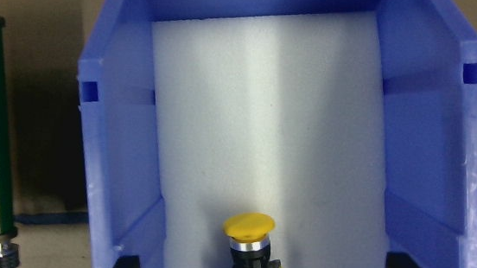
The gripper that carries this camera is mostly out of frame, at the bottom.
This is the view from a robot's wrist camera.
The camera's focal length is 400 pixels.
Input: From the tips of the fingers, how far forward along the approach axis is the yellow button at column 247, row 227?
A) 4.8 in
B) 3.2 in
Output: A
Input: Check whether the end effector's approach axis comes within 0.5 in of the yellow button at column 247, row 227.
A) Yes
B) No
Output: B
